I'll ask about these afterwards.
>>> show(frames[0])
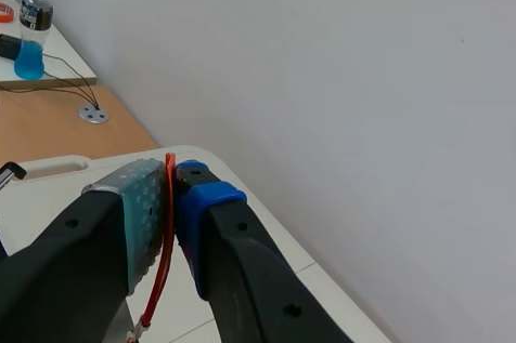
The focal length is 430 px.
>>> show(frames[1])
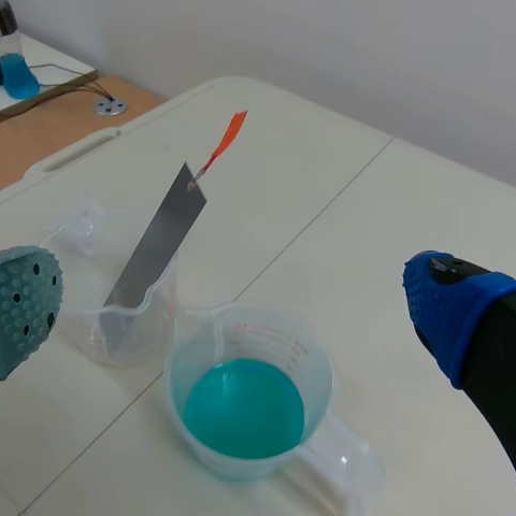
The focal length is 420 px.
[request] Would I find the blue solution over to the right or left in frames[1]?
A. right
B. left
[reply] B
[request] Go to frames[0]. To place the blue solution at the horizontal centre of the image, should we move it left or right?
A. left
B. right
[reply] B
